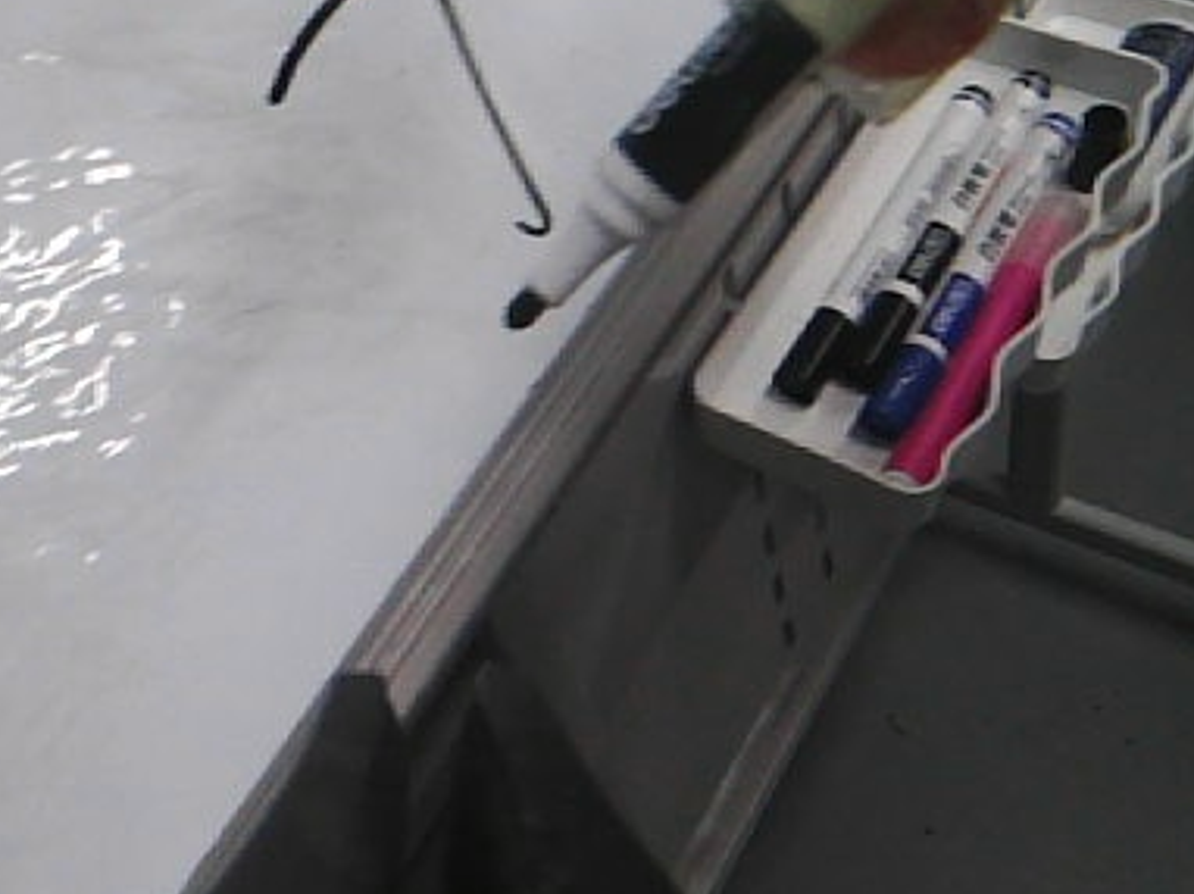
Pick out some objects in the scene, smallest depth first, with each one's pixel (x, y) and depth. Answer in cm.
blue marker: [914, 370], 49.7 cm
pink marker: [1014, 295], 50.6 cm
black marker: [886, 323], 51.0 cm

